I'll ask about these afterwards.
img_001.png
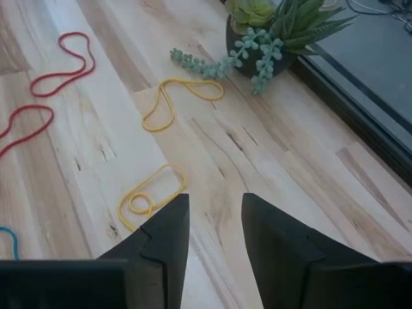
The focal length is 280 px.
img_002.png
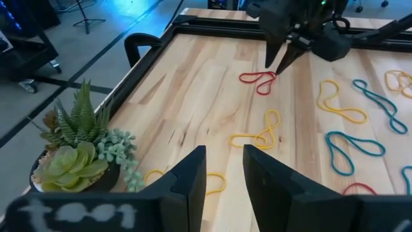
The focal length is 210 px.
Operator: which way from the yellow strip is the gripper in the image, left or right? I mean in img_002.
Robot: Left
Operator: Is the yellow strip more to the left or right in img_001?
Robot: Left
